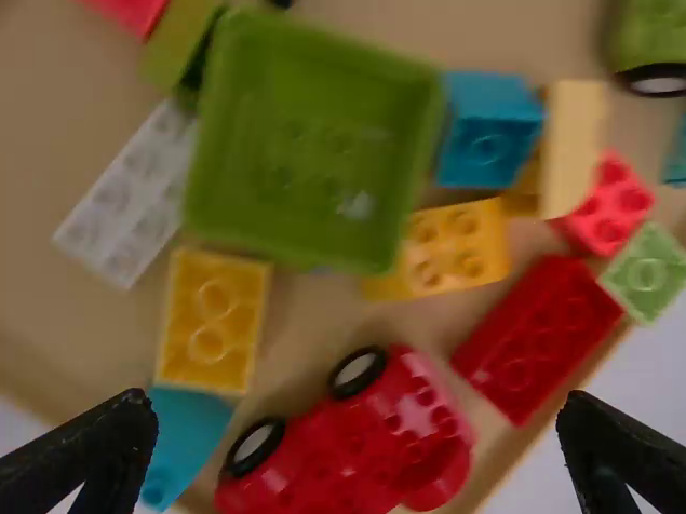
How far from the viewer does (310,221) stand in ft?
0.461

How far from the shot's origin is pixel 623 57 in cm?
16.6

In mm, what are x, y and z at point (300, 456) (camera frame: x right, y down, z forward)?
(-16, 75, 158)

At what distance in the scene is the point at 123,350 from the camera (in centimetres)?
16.9

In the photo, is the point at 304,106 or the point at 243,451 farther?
the point at 243,451

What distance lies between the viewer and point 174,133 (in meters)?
0.155

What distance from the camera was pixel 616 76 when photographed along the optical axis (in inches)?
7.04

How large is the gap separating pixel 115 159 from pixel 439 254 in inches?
5.01

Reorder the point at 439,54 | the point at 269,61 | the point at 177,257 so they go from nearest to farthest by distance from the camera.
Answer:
the point at 269,61 → the point at 177,257 → the point at 439,54

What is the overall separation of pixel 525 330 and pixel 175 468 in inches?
5.46

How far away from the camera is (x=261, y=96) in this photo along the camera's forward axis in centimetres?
13.2

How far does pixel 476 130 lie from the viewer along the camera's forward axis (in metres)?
0.147

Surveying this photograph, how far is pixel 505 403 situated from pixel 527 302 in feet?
0.137

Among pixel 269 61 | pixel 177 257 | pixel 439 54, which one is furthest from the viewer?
pixel 439 54

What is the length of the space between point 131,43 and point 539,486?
26.1 centimetres

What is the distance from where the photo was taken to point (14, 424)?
0.170 m

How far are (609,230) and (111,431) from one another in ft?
0.579

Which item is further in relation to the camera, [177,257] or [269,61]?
[177,257]

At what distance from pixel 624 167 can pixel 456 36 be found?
0.085 meters

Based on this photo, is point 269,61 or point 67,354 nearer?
point 269,61

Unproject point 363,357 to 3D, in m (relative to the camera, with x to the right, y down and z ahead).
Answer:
(0.008, 0.040, 0.168)

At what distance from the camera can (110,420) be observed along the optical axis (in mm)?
79

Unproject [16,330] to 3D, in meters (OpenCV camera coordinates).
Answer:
(-0.126, 0.029, 0.164)
